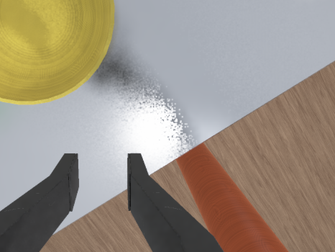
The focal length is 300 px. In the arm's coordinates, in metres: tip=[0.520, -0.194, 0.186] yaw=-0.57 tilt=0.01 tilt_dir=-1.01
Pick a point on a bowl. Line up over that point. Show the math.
Bowl: at (18, 13)
Spot straight below the gripper: (109, 107)
Gap right in the image ≈ -0.083 m
Gap up in the image ≈ 0.091 m
Image right, in the arm's axes = (cos(yaw), sin(yaw)) = (cos(-0.57), sin(-0.57)) = (0.842, -0.540)
Image up, in the arm's axes = (-sin(yaw), cos(yaw)) = (0.540, 0.842)
Move = gap right × image right + gap up × image up = -0.083 × (0.842, -0.540) + 0.091 × (0.540, 0.842) = (-0.021, 0.121) m
Goal = tip + move = (0.520, -0.194) + (-0.021, 0.121) = (0.499, -0.073) m
Length of the move = √((-0.021)² + 0.121²) = 0.123 m
Lined up before moving (within 0.02 m)? 0.123 ≥ 0.02, so no
